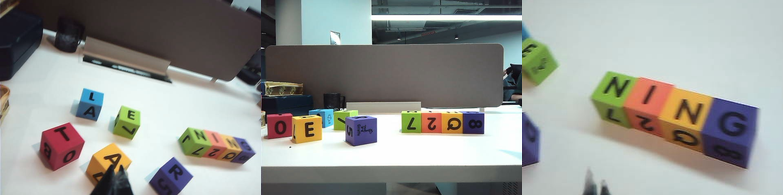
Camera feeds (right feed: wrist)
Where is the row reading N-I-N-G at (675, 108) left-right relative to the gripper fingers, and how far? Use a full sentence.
The side-to-side move that centers the gripper on the row reading N-I-N-G at (675, 108) is 6.0 cm right.
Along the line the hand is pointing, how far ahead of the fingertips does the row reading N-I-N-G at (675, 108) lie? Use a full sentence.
Along the tool axis, the row reading N-I-N-G at (675, 108) sits beyond the tool tip by 23.8 cm.
